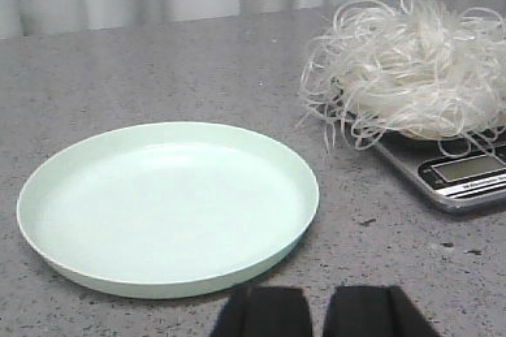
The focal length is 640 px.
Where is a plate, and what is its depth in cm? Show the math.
Location: (168, 210)
Edges: (17, 210), (315, 210)
Apparent size = 315 - 17 = 298 px
True size ≈ 17.7 cm
Distance = focal length * true size / apparent size = 640 * 17.7 / 298 = 38.0 cm
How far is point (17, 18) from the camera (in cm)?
68.0
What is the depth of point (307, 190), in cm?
42.2
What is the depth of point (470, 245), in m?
0.407
